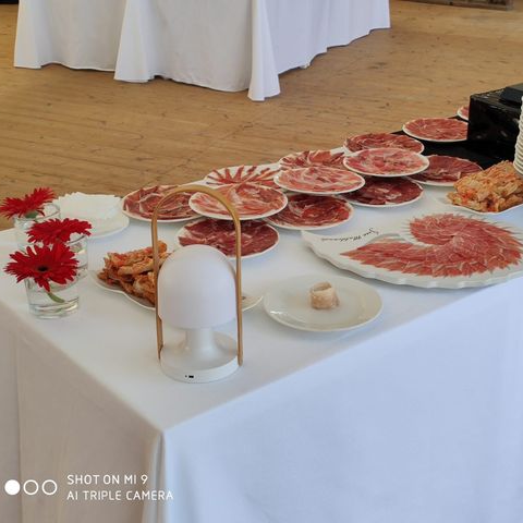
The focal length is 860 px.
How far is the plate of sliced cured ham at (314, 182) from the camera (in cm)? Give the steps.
Opposite edges: (274, 180), (365, 180)
Real size: about 17.1 cm
Apparent size = 365 - 274 = 91 px
Depth = focal length * real size / apparent size = 860 * 17.1 / 91 = 161.6 cm
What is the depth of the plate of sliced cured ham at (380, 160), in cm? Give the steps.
Opposite edges: (342, 162), (429, 162)
Real size: about 17.2 cm
Apparent size = 429 - 342 = 87 px
Depth = focal length * real size / apparent size = 860 * 17.2 / 87 = 170.0 cm
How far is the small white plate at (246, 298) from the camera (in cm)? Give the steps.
Opposite edges: (94, 280), (260, 303)
Real size: about 23.4 cm
Apparent size = sqrt((260 - 94)^2 + (303 - 280)^2) = 168 px
Depth = focal length * real size / apparent size = 860 * 23.4 / 168 = 119.8 cm
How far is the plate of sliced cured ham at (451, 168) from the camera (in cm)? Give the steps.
Opposite edges: (411, 177), (482, 168)
Real size: about 14.2 cm
Apparent size = sqrt((482 - 411)^2 + (177 - 168)^2) = 72 px
Depth = focal length * real size / apparent size = 860 * 14.2 / 72 = 169.6 cm
